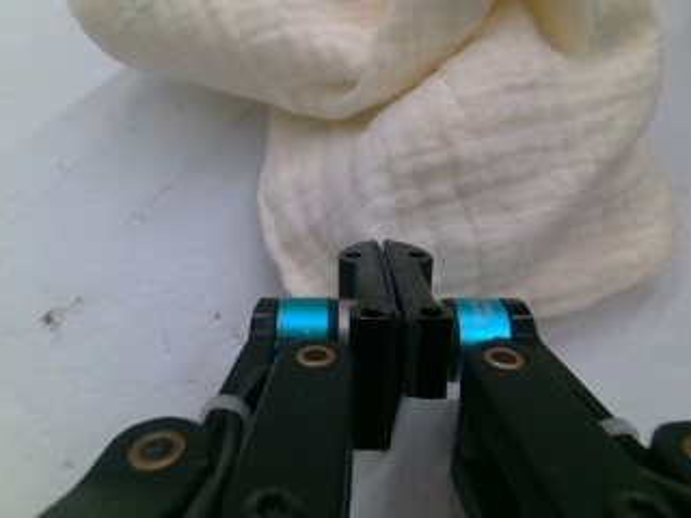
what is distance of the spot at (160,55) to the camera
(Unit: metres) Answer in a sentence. In this image, the depth of the spot at (160,55) is roughly 0.136 meters.
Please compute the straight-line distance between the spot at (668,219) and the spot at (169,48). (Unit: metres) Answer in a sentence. The distance separating the spot at (668,219) and the spot at (169,48) is roughly 0.146 meters.
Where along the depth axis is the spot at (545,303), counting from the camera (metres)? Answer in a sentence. Relative to the camera, the spot at (545,303) sits at a depth of 0.119 meters.
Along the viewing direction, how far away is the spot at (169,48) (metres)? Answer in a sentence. Looking through the camera, the spot at (169,48) is about 0.132 meters away.
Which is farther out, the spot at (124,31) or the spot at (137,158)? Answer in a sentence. As for the spot at (124,31) and the spot at (137,158), the farther away is the spot at (137,158).
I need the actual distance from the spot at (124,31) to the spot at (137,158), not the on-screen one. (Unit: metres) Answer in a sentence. The segment joining the spot at (124,31) and the spot at (137,158) has a length of 0.048 meters.
